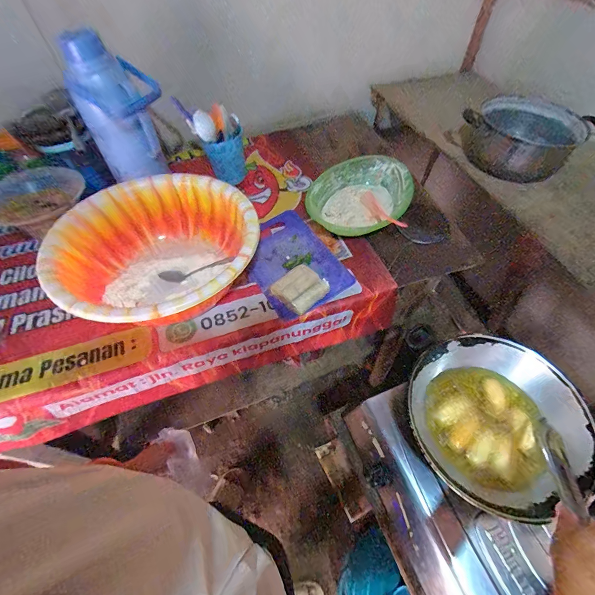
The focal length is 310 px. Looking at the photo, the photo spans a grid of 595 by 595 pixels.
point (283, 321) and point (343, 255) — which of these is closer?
point (283, 321)

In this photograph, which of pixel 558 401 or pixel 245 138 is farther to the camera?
pixel 245 138

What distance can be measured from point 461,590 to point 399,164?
888 mm

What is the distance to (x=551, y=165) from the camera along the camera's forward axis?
0.78 meters

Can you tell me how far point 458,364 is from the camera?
0.65m

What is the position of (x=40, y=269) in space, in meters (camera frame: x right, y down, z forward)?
(-0.450, -0.050, 0.549)

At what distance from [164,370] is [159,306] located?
19.0 cm

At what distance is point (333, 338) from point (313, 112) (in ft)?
2.67

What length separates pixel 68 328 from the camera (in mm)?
626

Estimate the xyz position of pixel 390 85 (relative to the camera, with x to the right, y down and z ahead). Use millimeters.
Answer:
(328, -745, 1100)

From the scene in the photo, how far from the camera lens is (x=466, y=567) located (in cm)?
54.5

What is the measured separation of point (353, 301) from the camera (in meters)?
0.68

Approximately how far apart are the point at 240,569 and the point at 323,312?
1.506 feet

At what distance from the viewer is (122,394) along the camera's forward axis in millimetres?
630

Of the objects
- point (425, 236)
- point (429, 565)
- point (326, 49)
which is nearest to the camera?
point (429, 565)

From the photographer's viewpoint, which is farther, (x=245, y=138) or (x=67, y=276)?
(x=245, y=138)

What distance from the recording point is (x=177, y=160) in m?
0.99

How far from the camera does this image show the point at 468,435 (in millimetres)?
592

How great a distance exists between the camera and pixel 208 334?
0.62 metres

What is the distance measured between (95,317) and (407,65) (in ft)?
4.01

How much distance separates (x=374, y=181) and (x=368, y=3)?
53.1 cm

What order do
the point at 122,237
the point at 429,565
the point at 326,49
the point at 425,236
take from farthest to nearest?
1. the point at 326,49
2. the point at 425,236
3. the point at 122,237
4. the point at 429,565

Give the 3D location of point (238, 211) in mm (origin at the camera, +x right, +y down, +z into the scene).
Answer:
(-129, -187, 680)
